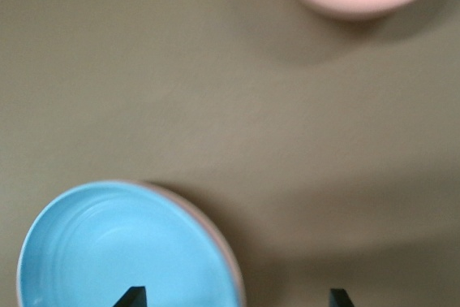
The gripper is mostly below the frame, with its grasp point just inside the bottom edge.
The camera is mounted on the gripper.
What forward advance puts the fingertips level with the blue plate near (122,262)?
10 centimeters
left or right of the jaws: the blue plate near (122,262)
left
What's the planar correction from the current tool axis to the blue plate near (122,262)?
left: 11 centimeters, down: 2 centimeters
